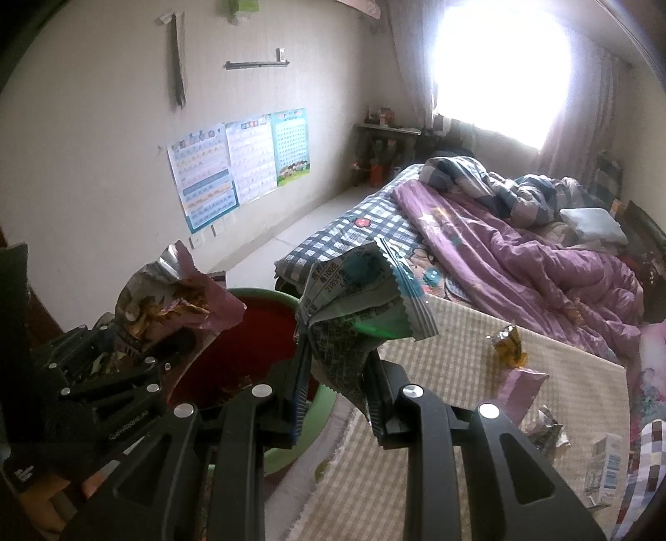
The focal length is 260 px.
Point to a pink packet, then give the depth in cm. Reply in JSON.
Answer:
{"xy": [520, 391], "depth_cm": 21.2}

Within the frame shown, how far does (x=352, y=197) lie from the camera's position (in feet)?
8.09

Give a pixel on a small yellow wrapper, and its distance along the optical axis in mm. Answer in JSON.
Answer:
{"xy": [508, 346], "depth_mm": 274}

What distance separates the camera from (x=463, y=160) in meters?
1.40

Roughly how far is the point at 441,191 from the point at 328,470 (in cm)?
150.4

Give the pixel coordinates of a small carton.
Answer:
[604, 470]

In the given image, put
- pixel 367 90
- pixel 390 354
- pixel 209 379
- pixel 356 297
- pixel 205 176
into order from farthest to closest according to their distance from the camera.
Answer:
pixel 367 90, pixel 205 176, pixel 209 379, pixel 390 354, pixel 356 297

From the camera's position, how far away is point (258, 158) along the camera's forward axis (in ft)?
4.98

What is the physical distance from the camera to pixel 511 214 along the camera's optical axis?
3.684 feet

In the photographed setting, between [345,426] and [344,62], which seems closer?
[345,426]

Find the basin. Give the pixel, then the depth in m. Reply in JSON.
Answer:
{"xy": [267, 329], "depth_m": 0.333}

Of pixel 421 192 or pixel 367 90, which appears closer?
pixel 421 192

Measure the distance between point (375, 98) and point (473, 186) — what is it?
182.1 cm

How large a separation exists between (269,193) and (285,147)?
0.36 meters

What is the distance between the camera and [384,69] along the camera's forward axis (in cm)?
199.6

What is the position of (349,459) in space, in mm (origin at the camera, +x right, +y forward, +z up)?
(16, 212, -179)

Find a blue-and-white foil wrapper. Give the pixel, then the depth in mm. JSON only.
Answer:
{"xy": [358, 316], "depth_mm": 94}

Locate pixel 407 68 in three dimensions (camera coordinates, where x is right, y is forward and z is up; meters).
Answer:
(0.743, 1.832, 2.145)

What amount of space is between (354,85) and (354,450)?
8.991 ft

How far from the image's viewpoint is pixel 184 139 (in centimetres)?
101.9

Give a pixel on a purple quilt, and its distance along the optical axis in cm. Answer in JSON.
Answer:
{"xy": [520, 250], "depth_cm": 83.2}

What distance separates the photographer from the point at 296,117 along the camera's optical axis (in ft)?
5.33

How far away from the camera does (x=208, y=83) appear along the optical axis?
0.94 meters
